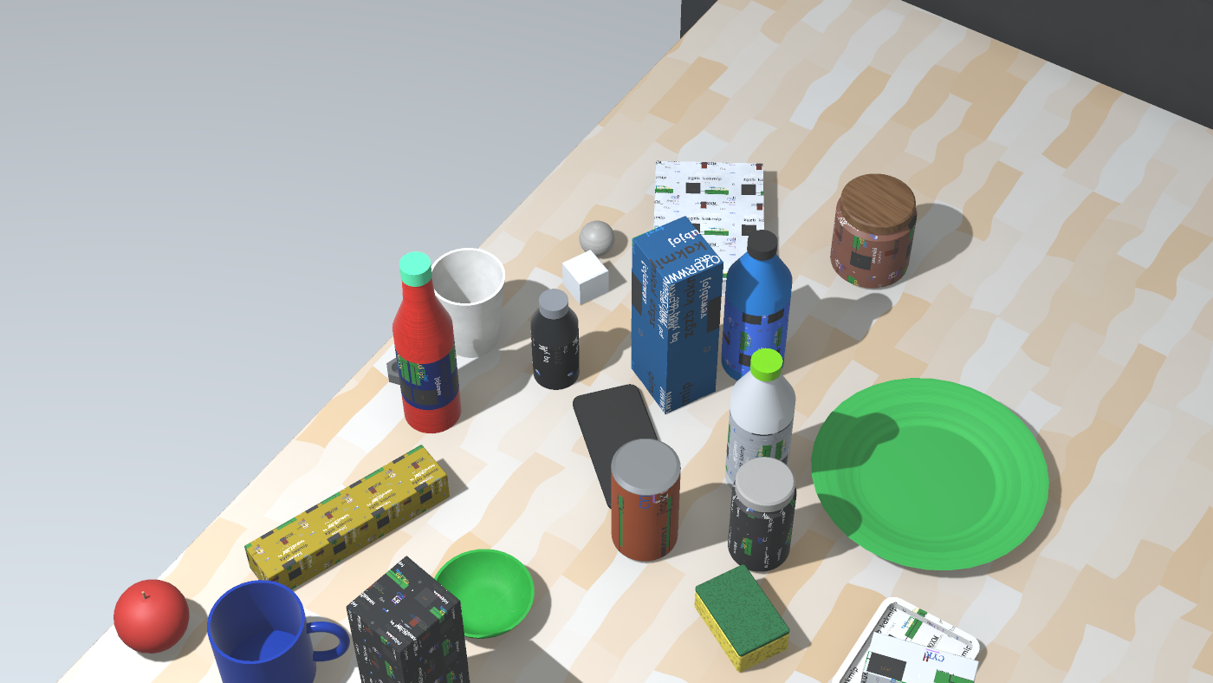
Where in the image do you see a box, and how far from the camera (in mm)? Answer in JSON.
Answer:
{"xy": [349, 520], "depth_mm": 1883}

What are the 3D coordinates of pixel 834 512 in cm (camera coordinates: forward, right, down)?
(191.3, 22.6, 17.0)

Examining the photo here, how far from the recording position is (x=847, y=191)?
2.079m

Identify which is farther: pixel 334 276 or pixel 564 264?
pixel 334 276

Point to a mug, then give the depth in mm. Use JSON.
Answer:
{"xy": [265, 633], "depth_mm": 1845}

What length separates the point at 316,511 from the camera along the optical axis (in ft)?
6.201

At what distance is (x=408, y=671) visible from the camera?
1.643m

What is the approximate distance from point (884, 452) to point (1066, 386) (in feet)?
0.721

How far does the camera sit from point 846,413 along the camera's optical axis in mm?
1993

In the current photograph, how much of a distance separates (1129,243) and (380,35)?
183.8 cm

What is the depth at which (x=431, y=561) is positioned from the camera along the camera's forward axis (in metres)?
1.901

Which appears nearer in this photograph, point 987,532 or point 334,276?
point 987,532

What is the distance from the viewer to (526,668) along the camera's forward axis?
182.3 cm

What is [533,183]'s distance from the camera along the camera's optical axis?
3.379 metres

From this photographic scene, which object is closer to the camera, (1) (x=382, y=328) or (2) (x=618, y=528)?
(2) (x=618, y=528)

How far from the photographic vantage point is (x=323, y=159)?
3.418 meters

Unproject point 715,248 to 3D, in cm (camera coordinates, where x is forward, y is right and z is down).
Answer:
(212.7, 12.0, -10.3)

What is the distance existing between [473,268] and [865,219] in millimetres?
420

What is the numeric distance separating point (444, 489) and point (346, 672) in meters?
0.216
